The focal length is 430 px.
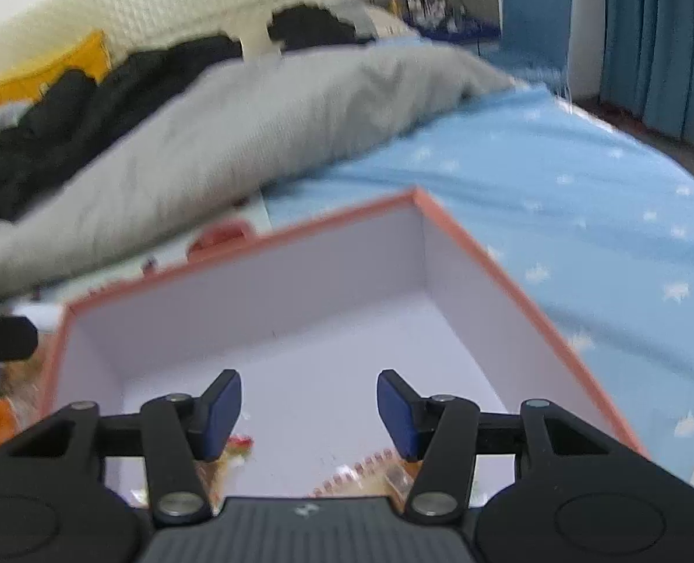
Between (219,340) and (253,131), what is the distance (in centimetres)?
30.9

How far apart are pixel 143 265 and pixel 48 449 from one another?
514mm

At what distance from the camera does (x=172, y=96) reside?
720mm

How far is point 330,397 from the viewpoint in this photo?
35.5 centimetres

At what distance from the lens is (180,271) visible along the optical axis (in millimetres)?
340

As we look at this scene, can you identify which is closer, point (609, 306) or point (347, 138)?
point (609, 306)

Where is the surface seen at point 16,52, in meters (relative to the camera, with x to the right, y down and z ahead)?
(-1.379, -0.984, 1.235)

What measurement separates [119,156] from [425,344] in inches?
22.17

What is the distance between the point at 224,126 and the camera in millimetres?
603

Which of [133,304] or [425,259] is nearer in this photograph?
[133,304]

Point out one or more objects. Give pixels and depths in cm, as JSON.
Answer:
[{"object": "orange snack pack", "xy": [369, 478], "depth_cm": 29.0}]

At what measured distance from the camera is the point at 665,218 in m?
0.450

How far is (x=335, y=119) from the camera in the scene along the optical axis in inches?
23.54

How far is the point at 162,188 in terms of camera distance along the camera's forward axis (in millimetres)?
535

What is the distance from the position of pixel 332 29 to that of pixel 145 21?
86.4 centimetres

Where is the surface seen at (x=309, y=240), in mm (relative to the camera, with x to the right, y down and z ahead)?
(-31, -34, 362)

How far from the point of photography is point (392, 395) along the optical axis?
0.376 feet

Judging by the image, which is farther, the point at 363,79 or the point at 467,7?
the point at 467,7
